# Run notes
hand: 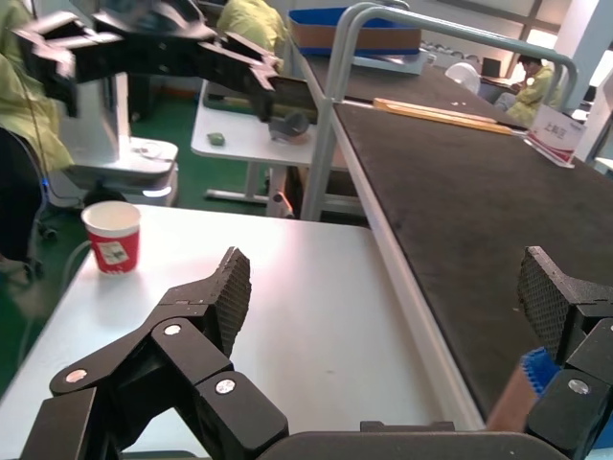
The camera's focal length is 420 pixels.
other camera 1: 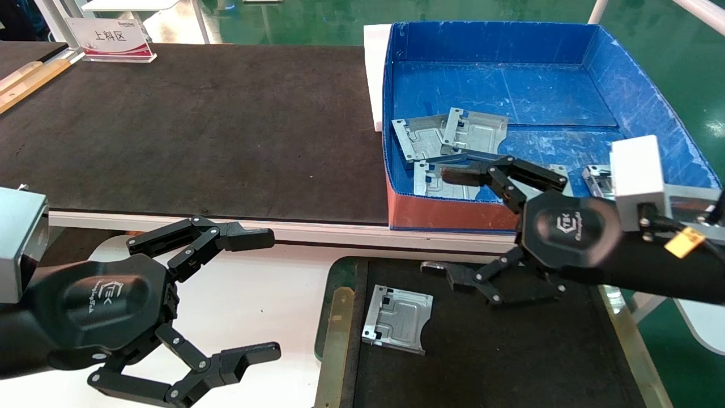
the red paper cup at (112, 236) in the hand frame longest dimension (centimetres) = 11.7
